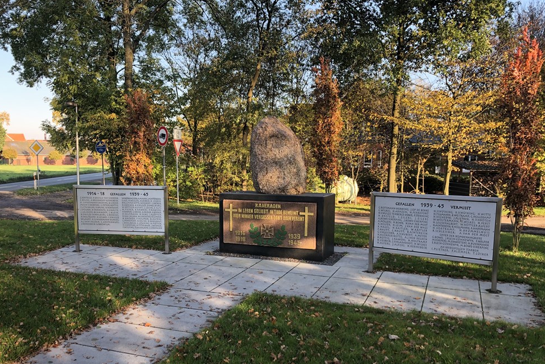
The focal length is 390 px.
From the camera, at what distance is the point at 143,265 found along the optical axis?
734cm

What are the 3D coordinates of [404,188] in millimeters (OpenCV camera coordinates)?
(9558, 462, 27864)

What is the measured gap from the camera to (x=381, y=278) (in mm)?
6540

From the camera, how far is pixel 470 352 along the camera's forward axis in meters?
3.78

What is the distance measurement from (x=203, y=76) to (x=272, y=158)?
14.2m

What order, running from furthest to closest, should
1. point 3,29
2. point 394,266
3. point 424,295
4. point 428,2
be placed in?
point 3,29
point 428,2
point 394,266
point 424,295

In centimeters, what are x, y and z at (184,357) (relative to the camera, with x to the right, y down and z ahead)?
(-85, 168, 371)

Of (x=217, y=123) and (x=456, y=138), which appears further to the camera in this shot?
(x=217, y=123)

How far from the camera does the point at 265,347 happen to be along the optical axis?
3924mm

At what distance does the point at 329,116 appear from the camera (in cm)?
1481

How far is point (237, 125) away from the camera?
2172 cm

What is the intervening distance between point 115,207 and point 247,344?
5374mm

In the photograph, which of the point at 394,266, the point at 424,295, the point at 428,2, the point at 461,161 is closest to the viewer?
the point at 424,295

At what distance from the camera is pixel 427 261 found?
7570 millimetres

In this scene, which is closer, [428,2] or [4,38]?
[428,2]

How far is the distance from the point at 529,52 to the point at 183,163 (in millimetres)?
17595

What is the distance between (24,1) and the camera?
1663cm

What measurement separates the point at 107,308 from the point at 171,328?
107 cm

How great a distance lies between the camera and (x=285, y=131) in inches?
327

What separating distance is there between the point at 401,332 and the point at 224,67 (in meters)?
18.2

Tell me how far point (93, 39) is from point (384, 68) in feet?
43.6

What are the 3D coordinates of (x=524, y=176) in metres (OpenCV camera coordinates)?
(5.49, -0.12, 8.42)
